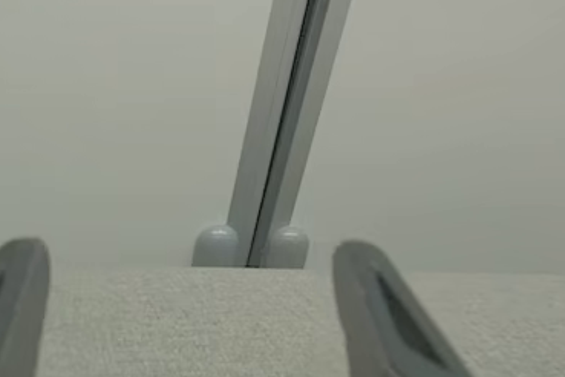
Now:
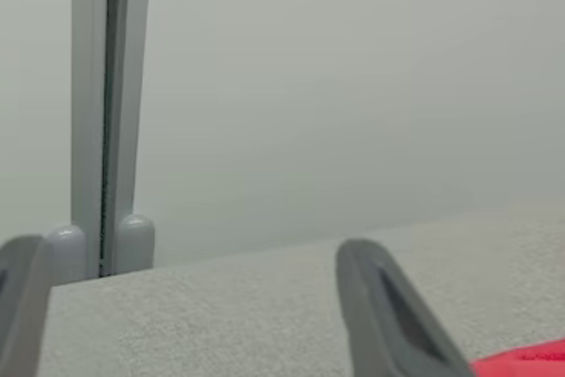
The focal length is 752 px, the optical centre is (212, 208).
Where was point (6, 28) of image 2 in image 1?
[207, 7]
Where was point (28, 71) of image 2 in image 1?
[218, 55]
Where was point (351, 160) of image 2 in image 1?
[525, 207]
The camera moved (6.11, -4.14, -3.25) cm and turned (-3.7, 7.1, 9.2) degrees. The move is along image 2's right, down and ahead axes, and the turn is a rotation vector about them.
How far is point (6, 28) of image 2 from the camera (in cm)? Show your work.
Match in image 1: (207, 7)
Lens distortion: small
With the camera's turn undone = (207, 7) rotated by (3.7, -7.1, -9.2) degrees = (75, -37)
Shift in x = 75 − 6 = 69 px
Pixels from centre = 75 − 212 = -137 px
Depth = (focal length × move right − pixels from centre × move ahead) / shift = (752 × 6.11 − (-137) × (-3.25)) / 69 = (4594.72 − 445.25) / 69 = 4149.47 / 69 = 60.1 cm
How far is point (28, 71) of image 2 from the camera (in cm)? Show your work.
Match in image 1: (218, 55)
Lens distortion: small
With the camera's turn undone = (218, 55) rotated by (3.7, -7.1, -9.2) degrees = (95, 11)
Shift in x = 95 − 28 = 67 px
Pixels from centre = 95 − 212 = -117 px
Depth = (focal length × move right − pixels from centre × move ahead) / shift = (752 × 6.11 − (-117) × (-3.25)) / 67 = (4594.72 − 380.25) / 67 = 4214.47 / 67 = 62.9 cm
